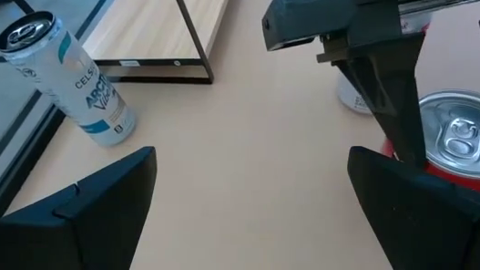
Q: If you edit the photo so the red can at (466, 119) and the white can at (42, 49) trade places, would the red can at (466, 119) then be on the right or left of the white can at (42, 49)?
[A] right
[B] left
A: [B] left
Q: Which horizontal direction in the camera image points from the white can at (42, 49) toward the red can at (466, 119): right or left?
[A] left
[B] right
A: [B] right
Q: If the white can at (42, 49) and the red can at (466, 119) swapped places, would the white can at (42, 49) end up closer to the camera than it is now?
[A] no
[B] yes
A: [B] yes
